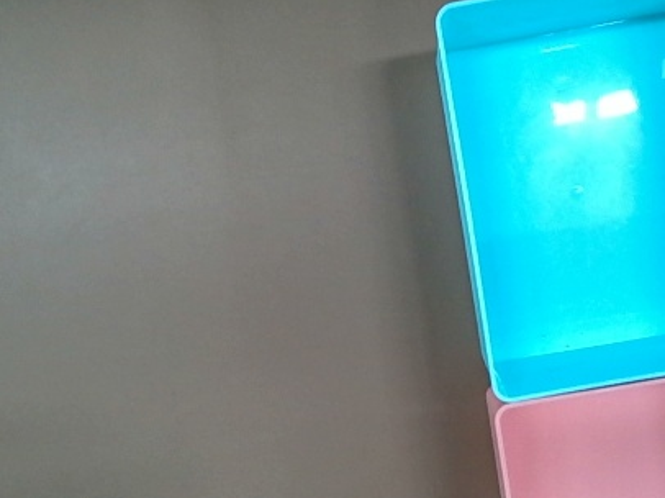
distance from camera to the blue bin at (598, 207)	0.595 m
distance from camera to the spot at pixel (53, 4)	0.625 m
distance from camera to the spot at pixel (297, 241)	0.614 m
distance from camera to the spot at pixel (213, 400)	0.622 m
distance from camera to the spot at pixel (266, 7)	0.611 m
